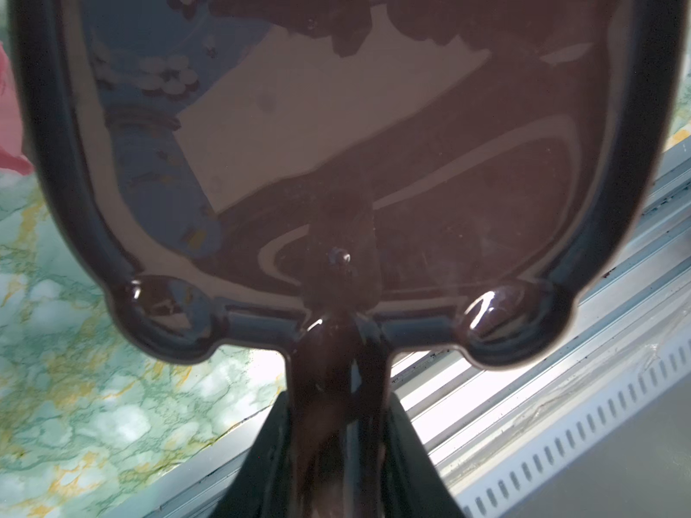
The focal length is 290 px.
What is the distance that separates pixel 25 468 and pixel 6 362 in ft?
0.191

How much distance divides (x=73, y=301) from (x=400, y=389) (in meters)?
0.210

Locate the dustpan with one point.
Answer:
(352, 134)

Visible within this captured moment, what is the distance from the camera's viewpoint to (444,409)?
8.74 inches

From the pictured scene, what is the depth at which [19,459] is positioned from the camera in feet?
0.536

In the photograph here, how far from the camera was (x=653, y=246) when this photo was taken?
0.797 feet

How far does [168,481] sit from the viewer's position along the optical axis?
0.602 ft

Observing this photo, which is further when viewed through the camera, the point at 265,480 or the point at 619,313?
the point at 619,313

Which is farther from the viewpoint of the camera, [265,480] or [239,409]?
[239,409]

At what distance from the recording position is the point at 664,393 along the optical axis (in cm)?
26.5

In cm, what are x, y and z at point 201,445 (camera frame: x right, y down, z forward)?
(-9.0, 10.8, 18.4)

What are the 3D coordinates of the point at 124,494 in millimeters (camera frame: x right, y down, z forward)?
(-133, 131, 179)

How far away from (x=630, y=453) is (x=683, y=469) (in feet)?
0.218

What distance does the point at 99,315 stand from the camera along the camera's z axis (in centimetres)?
16.0

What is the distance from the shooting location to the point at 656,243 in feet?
0.798

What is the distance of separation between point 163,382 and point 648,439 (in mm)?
387

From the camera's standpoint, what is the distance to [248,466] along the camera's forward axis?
0.066 m

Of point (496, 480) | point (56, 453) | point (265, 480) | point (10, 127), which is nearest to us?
point (265, 480)
